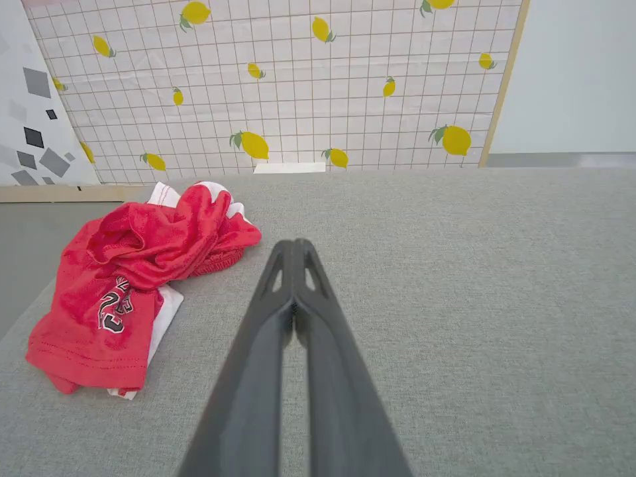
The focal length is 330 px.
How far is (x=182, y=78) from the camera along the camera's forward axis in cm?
83.0

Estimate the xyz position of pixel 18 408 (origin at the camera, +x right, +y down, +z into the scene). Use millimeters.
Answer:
(-227, 131, 217)

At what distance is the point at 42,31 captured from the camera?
2.421 feet

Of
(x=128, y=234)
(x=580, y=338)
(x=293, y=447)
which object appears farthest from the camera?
(x=128, y=234)

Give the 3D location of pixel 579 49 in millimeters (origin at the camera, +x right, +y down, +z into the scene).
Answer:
(754, -546, 960)

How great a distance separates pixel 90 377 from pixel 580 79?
1.369 meters

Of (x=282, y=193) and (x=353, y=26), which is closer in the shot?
(x=282, y=193)

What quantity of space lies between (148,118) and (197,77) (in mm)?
207

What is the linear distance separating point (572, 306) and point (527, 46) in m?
0.991

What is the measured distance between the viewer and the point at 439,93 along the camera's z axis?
34.18 inches

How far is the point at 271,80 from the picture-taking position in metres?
0.842

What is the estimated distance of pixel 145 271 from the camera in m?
0.261

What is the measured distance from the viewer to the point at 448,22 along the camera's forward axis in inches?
30.30

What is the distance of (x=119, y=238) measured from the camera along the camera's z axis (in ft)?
0.926

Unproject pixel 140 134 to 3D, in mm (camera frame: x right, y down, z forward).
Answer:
(-549, -322, 929)

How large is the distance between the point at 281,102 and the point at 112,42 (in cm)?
47.3

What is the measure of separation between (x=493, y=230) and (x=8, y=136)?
1.371 meters

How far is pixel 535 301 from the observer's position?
27.9 cm

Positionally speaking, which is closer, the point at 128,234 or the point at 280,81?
the point at 128,234

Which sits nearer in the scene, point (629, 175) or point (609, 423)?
point (609, 423)

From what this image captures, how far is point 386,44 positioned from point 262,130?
1.285 ft

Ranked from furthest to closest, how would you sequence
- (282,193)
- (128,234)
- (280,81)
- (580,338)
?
1. (280,81)
2. (282,193)
3. (128,234)
4. (580,338)

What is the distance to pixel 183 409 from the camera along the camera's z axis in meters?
0.216
